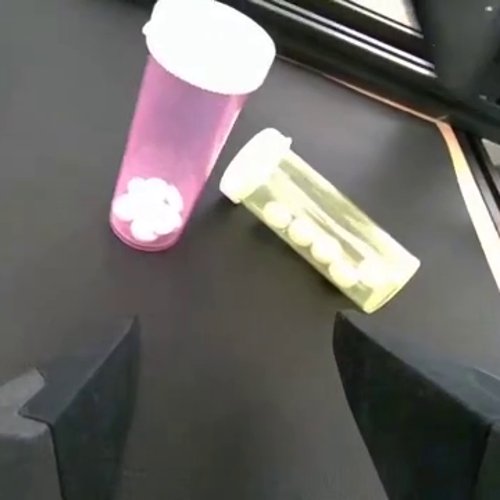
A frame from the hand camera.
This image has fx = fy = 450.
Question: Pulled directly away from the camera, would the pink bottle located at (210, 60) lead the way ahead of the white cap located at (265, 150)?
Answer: No.

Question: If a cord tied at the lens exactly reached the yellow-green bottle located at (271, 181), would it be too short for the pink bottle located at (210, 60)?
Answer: No.

